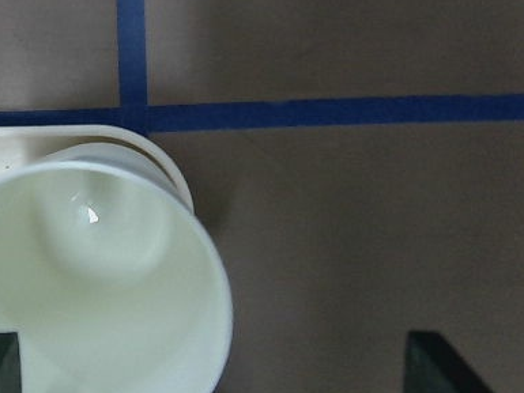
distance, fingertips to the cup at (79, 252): 9 centimeters.
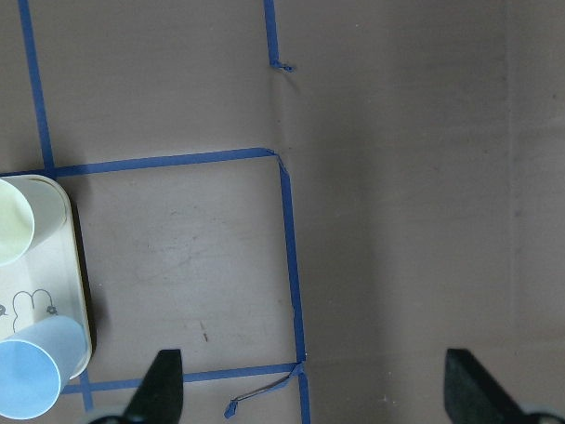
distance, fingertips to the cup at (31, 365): 41 centimeters.
